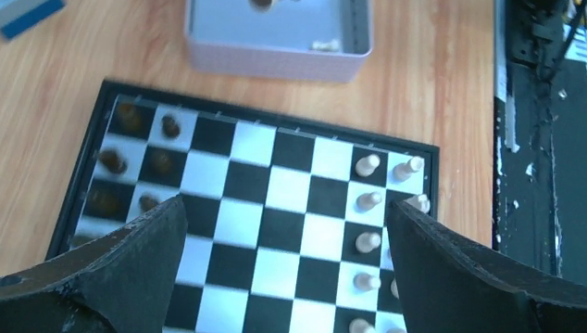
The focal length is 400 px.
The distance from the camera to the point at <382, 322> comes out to 13 inches.
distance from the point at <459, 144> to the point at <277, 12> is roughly 9 inches
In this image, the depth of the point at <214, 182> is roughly 13 inches.
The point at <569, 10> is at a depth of 20 inches.
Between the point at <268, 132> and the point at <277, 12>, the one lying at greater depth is the point at <277, 12>.
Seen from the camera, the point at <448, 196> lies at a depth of 16 inches.
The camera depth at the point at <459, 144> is 16 inches.
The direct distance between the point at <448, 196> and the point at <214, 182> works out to 9 inches.
